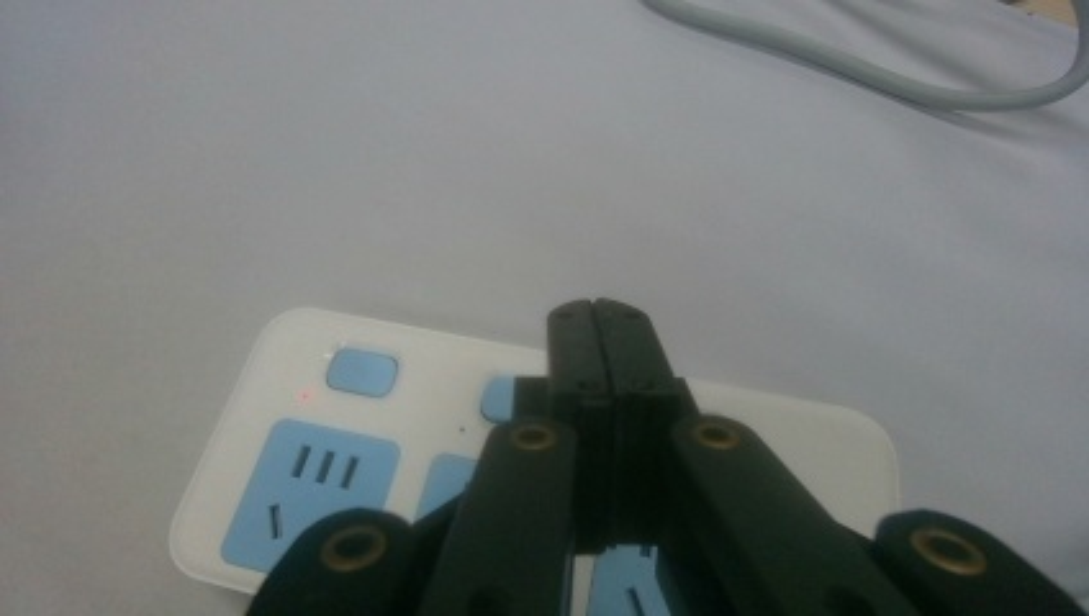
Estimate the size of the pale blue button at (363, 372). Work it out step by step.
Actual span ≈ 1.8 cm
Edge pixels: (329, 365), (394, 379)
Apparent span = √((394 - 329)² + (379 - 365)²) = 66 px
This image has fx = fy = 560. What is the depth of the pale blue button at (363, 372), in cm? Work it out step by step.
Distance from the camera = focal length · actual span / apparent span = 560 · 1.8 / 66 = 15.3 cm
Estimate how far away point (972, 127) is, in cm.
21.1
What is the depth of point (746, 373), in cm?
17.2
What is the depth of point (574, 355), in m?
0.091
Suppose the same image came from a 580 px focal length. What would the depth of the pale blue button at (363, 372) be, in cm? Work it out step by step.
Distance from the camera = focal length · actual span / apparent span = 580 · 1.8 / 66 = 15.8 cm
